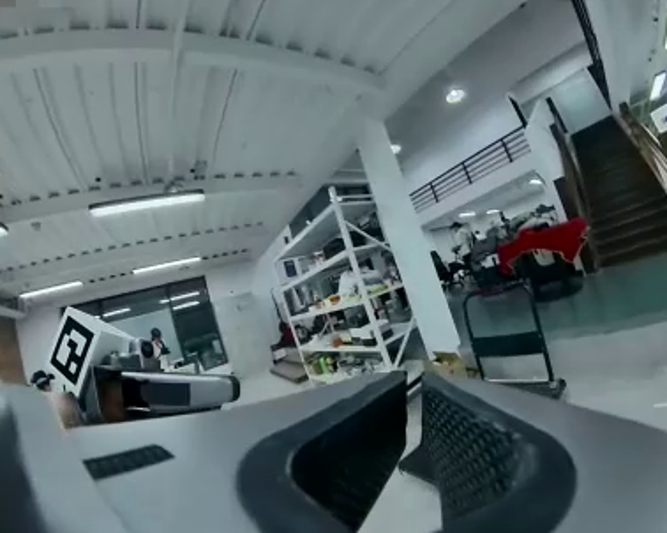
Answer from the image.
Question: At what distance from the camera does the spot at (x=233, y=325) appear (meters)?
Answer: 6.22 m

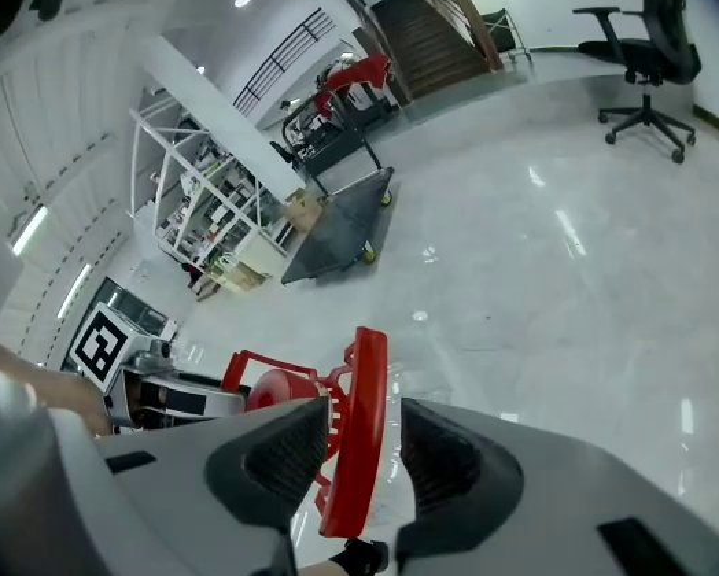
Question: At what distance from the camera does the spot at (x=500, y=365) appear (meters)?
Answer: 0.45 m

